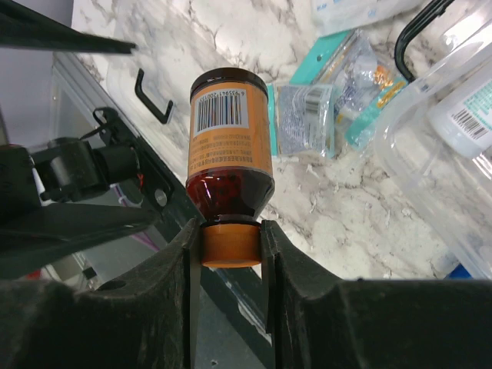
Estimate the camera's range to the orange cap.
Depth: 119 millimetres.
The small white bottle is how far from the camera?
Its depth is about 190 millimetres.
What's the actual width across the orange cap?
20 millimetres wide.
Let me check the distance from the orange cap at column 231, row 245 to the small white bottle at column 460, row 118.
Estimated: 172 millimetres.
